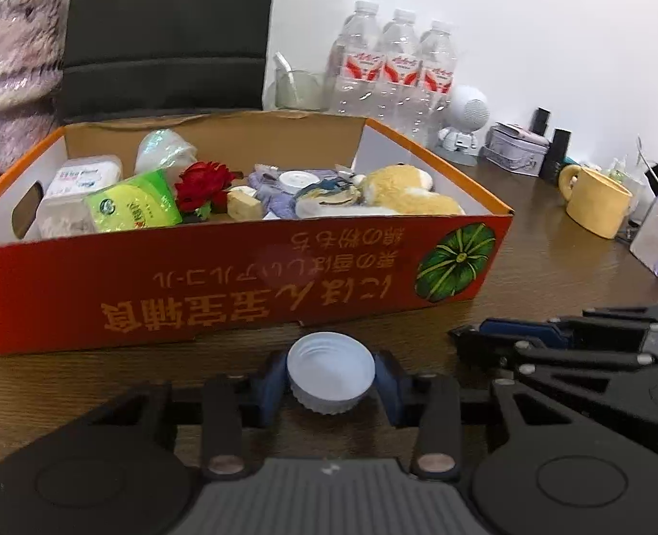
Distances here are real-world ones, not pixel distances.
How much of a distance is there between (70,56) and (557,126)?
0.87 m

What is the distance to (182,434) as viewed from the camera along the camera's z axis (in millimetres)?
131

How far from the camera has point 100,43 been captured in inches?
11.14

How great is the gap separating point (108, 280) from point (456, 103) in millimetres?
540

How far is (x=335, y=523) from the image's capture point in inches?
1.75

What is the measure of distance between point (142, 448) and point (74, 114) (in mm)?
427

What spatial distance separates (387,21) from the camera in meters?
0.44

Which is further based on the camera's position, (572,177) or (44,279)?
(572,177)

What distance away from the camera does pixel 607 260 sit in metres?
0.35

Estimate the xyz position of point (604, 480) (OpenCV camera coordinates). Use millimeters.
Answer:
(50, 39, 41)

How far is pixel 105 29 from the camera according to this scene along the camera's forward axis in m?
0.28

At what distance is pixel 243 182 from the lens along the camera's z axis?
1.122 feet

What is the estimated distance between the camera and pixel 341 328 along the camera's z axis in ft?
0.66

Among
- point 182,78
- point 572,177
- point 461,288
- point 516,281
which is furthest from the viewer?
point 572,177

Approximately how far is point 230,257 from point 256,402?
74mm

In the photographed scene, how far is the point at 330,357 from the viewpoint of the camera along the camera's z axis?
0.14 m

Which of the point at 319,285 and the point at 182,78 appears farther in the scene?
the point at 182,78

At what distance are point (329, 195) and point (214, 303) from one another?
137 millimetres

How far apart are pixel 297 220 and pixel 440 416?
3.92 inches

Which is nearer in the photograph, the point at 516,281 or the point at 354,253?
the point at 354,253

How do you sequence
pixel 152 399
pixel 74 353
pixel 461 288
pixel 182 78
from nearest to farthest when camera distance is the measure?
1. pixel 152 399
2. pixel 74 353
3. pixel 461 288
4. pixel 182 78

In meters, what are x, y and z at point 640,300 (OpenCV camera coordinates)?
(0.346, 0.037, 0.285)

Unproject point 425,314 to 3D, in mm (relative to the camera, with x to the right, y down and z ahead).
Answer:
(62, 30, 222)
